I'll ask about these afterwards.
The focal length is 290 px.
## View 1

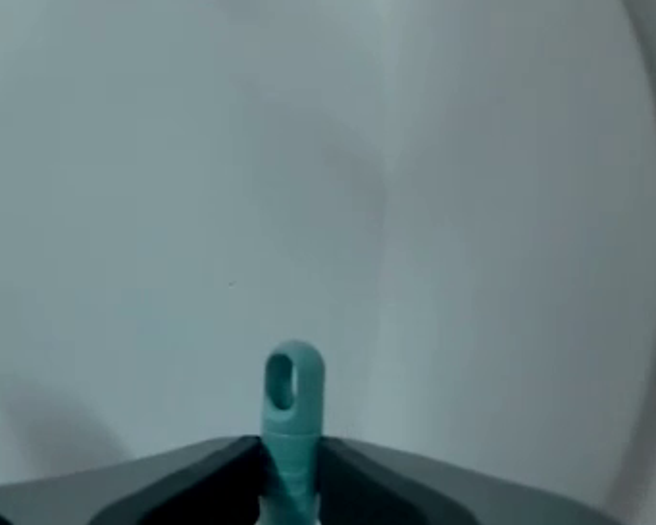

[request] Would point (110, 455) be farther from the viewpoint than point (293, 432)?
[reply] Yes.
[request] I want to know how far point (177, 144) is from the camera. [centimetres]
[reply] 14.6 centimetres.
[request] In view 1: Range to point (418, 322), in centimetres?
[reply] 14.7 centimetres.
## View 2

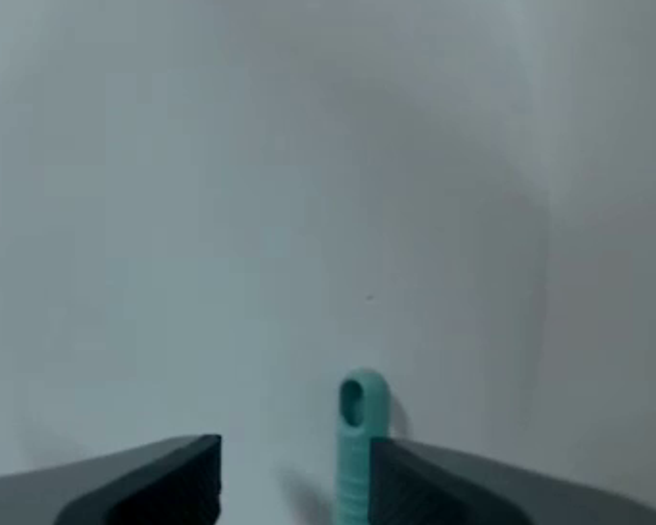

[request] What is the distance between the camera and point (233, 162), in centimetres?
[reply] 12.8 centimetres.
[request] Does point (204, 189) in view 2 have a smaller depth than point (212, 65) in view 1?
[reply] Yes.
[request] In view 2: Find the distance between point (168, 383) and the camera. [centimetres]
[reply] 11.7 centimetres.
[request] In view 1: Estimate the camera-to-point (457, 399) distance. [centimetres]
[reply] 11.5 centimetres.
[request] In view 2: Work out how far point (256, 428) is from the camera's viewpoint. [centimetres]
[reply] 11.8 centimetres.
